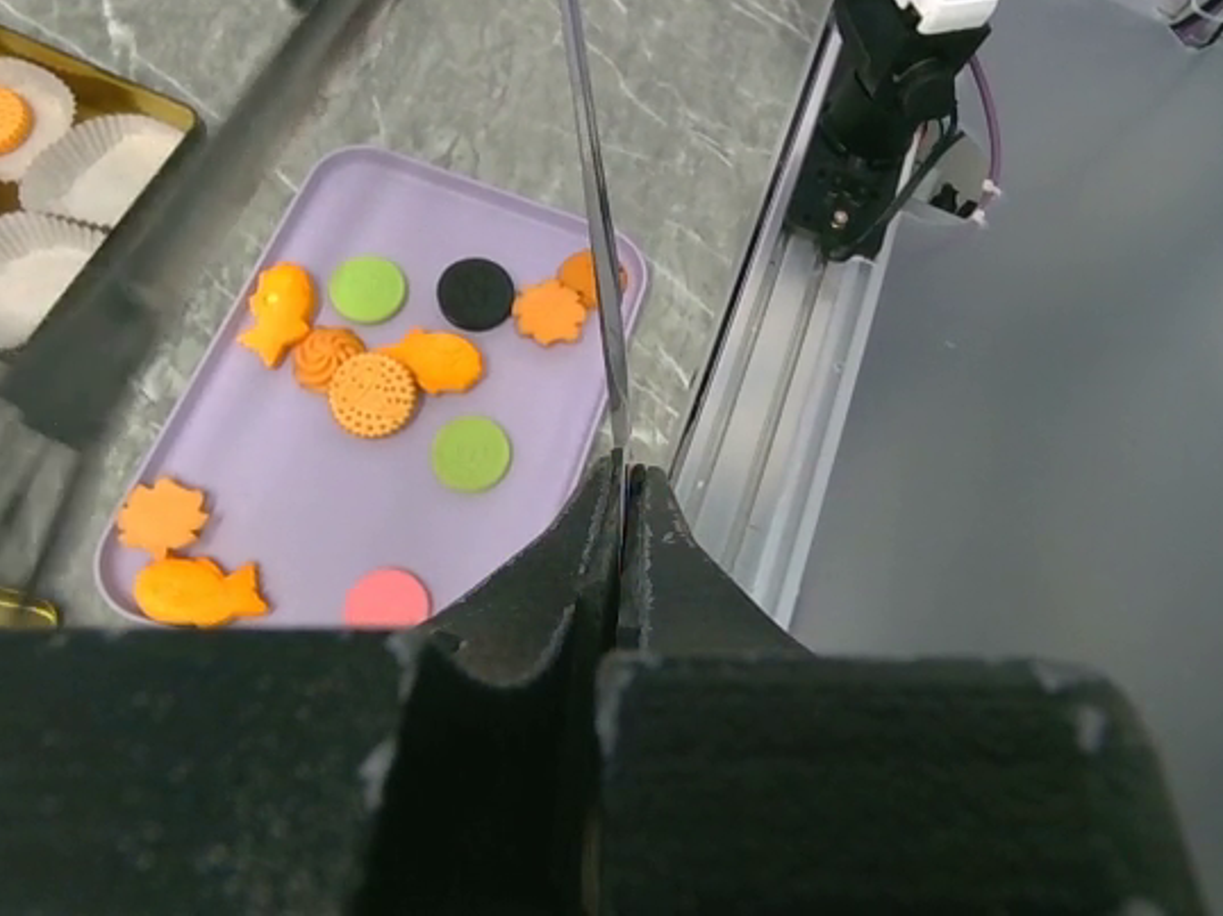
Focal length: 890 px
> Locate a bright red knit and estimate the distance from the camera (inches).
No bright red knit in view, so I can't say.
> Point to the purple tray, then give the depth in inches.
column 287, row 485, 19.1in
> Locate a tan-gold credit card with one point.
I'd need a view that shows the tan-gold credit card, and this one doesn't.
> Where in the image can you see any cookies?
column 373, row 394
